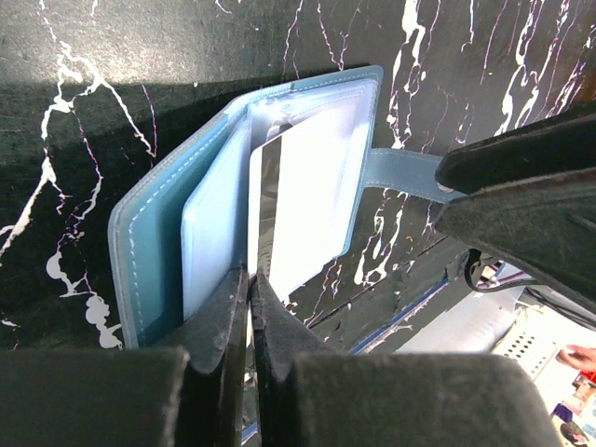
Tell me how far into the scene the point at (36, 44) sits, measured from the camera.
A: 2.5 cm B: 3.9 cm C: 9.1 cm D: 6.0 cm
C
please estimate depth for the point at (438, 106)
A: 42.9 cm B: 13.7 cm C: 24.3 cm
C
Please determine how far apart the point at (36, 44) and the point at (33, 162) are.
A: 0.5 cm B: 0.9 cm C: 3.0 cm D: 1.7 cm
C
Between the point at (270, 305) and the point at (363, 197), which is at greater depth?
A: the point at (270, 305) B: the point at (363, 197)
B
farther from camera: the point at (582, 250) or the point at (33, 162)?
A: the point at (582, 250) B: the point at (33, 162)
A
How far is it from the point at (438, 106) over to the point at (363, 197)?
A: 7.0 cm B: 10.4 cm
A
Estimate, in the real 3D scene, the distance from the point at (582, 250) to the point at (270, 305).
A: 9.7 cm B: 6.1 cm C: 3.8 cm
A
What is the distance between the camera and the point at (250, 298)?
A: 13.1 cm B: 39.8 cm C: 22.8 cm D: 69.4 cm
A
